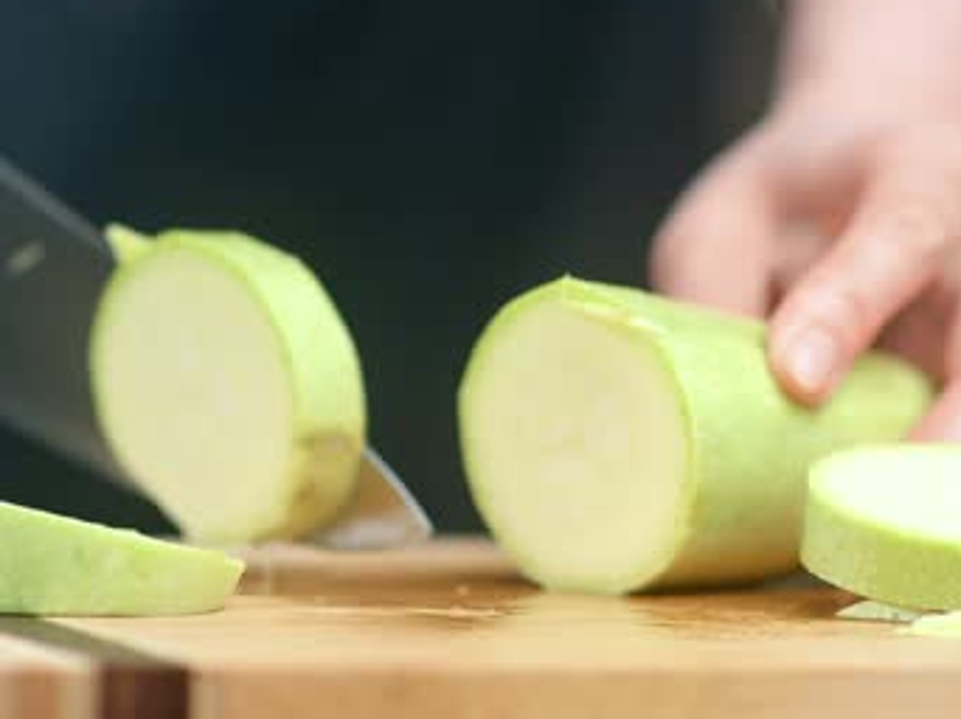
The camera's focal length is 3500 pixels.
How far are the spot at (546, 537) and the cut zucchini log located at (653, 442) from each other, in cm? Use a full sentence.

The vector from the spot at (546, 537) to the cut zucchini log located at (653, 442) has a length of 3.9 centimetres.

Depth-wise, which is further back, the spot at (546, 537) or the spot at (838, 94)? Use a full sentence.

Between the spot at (546, 537) and the spot at (838, 94), the more distant from the lens is the spot at (838, 94).

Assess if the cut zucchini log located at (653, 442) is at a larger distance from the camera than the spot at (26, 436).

No

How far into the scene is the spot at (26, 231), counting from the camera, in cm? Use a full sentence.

Measured from the camera, the spot at (26, 231) is 84.5 centimetres away.

